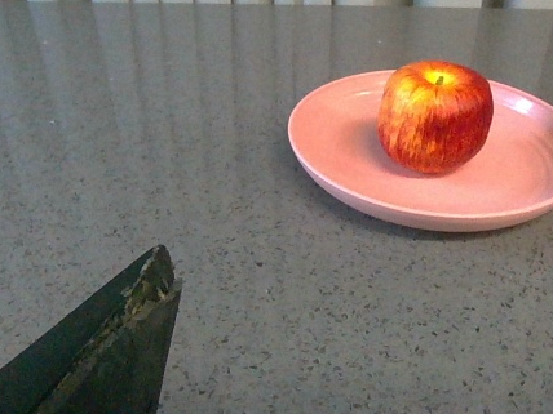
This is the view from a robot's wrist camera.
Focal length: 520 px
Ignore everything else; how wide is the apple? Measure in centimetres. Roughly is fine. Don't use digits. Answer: seven centimetres
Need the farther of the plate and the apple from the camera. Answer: the plate
